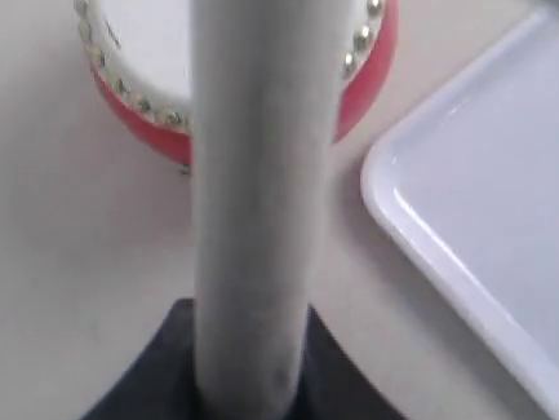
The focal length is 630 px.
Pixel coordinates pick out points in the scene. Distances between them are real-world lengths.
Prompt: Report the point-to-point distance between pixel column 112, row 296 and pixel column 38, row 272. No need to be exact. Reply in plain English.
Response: The direct distance between pixel column 112, row 296 and pixel column 38, row 272 works out to 4cm.

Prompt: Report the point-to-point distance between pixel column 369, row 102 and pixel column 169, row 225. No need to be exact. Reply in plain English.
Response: The direct distance between pixel column 369, row 102 and pixel column 169, row 225 works out to 12cm.

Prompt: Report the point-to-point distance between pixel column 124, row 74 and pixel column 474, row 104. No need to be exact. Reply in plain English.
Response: The direct distance between pixel column 124, row 74 and pixel column 474, row 104 works out to 18cm.

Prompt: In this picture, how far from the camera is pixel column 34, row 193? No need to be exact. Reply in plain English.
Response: From the look of it, pixel column 34, row 193 is 34cm from the camera.

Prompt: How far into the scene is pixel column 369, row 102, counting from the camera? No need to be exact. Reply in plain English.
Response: From the lens, pixel column 369, row 102 is about 28cm away.

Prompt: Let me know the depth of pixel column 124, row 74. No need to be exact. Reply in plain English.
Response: The camera depth at pixel column 124, row 74 is 24cm.

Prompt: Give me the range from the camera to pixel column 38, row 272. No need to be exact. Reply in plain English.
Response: From where the picture was taken, pixel column 38, row 272 is about 33cm away.

